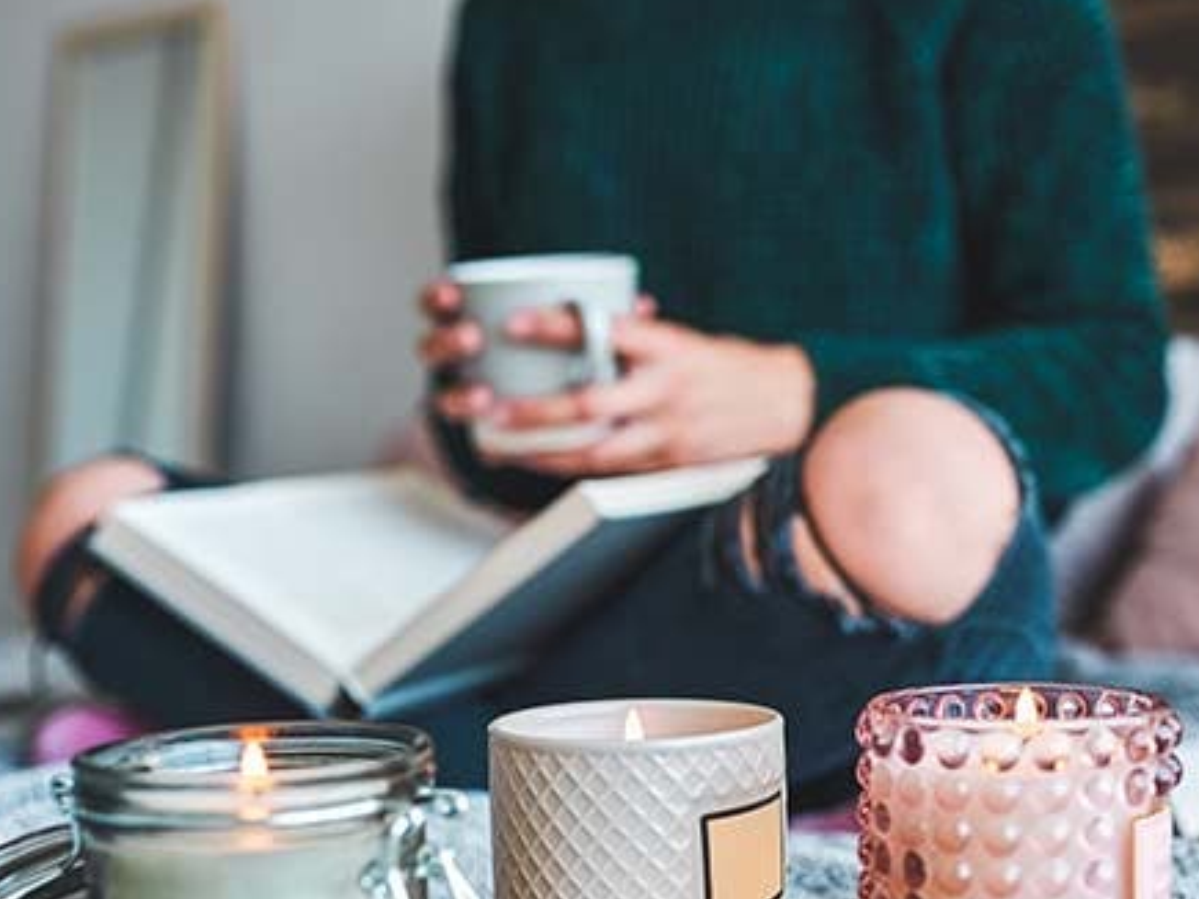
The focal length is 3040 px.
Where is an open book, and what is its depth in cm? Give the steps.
Location: (390, 572)
Opposite edges: (119, 572), (759, 472)
Apparent span = √((759 - 119)² + (572 - 472)²) = 648 px
Actual span ≈ 26.8 cm
Depth = focal length · actual span / apparent span = 3040 · 26.8 / 648 = 125.7 cm
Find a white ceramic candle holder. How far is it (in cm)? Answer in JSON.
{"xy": [638, 847], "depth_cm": 77.9}
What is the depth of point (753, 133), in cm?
154.2
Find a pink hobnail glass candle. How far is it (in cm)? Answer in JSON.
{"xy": [1018, 889], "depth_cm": 73.9}
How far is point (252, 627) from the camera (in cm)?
123.6
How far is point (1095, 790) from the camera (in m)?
0.744
